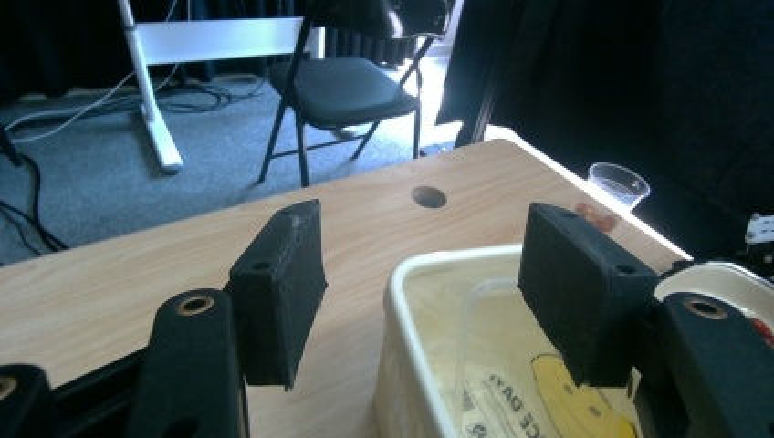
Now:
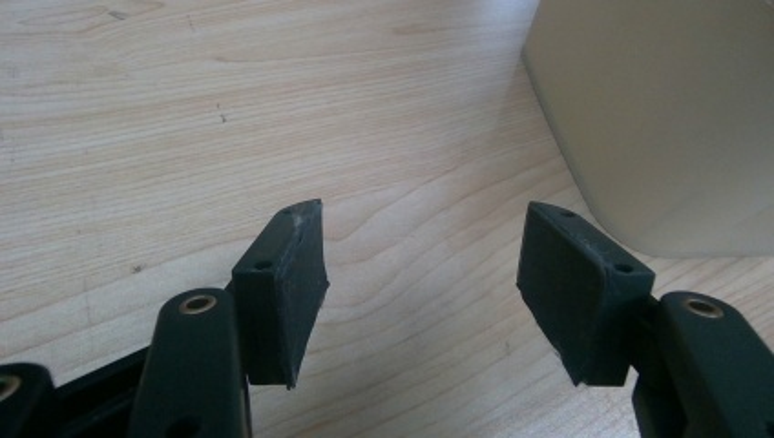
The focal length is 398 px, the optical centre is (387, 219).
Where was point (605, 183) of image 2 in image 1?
out of view
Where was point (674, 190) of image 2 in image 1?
out of view
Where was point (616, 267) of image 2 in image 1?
on the gripper
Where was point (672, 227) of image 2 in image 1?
out of view
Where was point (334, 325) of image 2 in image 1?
out of view
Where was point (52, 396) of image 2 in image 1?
on the gripper
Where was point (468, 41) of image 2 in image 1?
[339, 397]
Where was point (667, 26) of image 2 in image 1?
out of view
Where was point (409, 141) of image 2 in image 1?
out of view
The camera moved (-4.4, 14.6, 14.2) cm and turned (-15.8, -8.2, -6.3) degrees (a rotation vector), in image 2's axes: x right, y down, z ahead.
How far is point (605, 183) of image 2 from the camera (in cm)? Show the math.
Same point in image 1: out of view, so can't triangulate
Depth ≈ 15.5 cm
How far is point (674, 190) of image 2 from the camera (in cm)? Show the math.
Same point in image 1: out of view, so can't triangulate
Depth ≈ 13.0 cm
